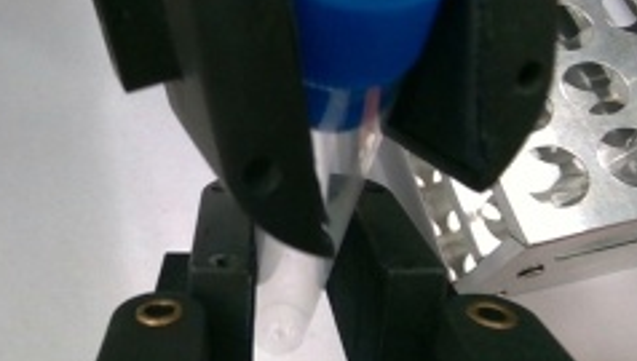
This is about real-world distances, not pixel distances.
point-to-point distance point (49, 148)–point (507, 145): 22.6 centimeters.
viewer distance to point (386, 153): 25.5 centimeters.
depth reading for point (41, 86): 25.7 centimeters.
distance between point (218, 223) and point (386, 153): 17.6 centimeters.
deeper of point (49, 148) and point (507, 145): Point (49, 148).
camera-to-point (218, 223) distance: 8.5 centimeters.
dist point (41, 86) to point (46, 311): 10.7 centimeters.
